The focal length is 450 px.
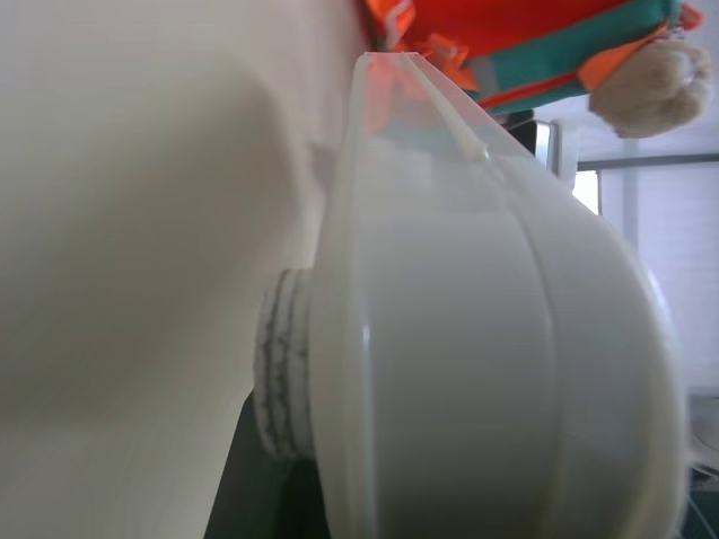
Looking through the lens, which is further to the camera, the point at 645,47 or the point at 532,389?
the point at 645,47

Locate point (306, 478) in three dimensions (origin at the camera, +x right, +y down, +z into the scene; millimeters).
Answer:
(-7, 29, 60)

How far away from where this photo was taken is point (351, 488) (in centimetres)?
5.0

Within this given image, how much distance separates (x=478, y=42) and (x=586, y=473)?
42.0 cm

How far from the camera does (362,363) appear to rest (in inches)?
1.90

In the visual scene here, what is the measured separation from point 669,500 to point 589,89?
45.3 cm

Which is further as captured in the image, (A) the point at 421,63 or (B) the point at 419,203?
(A) the point at 421,63

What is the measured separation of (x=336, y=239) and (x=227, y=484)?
0.041 metres

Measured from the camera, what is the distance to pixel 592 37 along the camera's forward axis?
0.379m

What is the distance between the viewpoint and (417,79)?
0.388ft

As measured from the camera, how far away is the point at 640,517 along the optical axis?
5.0 cm

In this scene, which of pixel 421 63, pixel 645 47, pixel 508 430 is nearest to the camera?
pixel 508 430

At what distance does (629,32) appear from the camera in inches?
14.71

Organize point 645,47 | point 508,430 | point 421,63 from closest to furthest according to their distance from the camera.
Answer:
point 508,430
point 421,63
point 645,47

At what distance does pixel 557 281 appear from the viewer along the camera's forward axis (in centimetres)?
5.4

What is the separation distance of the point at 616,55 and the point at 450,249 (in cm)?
43.1

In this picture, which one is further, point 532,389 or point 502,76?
point 502,76

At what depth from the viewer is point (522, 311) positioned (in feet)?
0.167

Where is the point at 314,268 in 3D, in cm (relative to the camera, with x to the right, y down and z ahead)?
(-0.6, 0.0, 6.2)

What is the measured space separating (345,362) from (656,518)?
39 mm

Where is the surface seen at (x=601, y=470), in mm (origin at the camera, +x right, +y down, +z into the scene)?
(27, 23, 49)

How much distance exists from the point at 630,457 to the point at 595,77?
0.439m

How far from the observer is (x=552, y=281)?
5.4 centimetres
